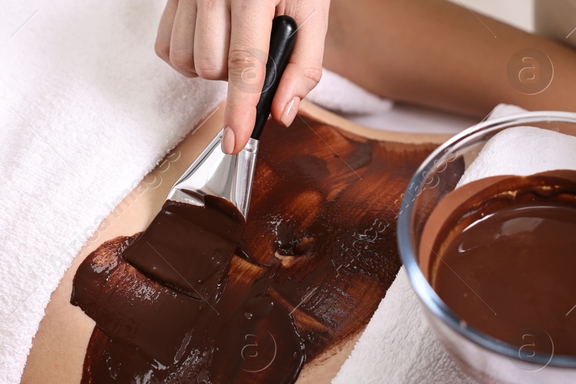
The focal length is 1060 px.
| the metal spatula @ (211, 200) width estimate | 4.6 cm |
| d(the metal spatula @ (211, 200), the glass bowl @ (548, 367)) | 25.5 cm |
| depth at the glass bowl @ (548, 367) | 48.2 cm |
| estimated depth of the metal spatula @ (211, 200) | 64.4 cm |
